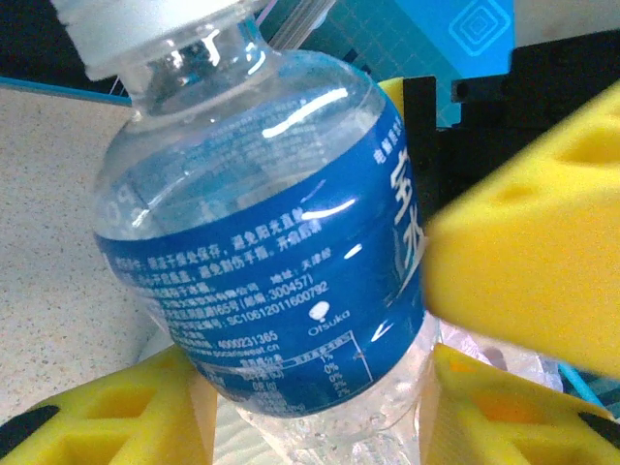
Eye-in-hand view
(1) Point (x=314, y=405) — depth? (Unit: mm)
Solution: Approximately 68 mm
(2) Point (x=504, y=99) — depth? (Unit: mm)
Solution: Approximately 126 mm
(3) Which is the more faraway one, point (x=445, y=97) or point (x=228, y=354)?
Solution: Point (x=445, y=97)
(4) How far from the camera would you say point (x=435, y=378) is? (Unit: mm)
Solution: Approximately 75 mm
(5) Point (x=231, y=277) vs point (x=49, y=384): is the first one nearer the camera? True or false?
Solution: True
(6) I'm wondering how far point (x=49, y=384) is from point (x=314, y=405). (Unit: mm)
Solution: Approximately 358 mm
